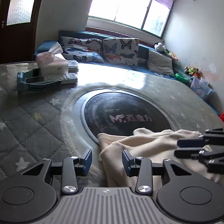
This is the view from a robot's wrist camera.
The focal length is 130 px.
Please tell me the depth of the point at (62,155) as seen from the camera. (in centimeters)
17.8cm
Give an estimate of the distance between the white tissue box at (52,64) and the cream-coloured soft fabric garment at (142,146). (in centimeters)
32.2cm
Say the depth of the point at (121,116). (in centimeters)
30.1cm
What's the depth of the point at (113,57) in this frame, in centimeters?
184.6cm
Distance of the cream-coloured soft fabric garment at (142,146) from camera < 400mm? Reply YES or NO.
YES
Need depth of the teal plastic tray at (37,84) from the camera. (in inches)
10.8in
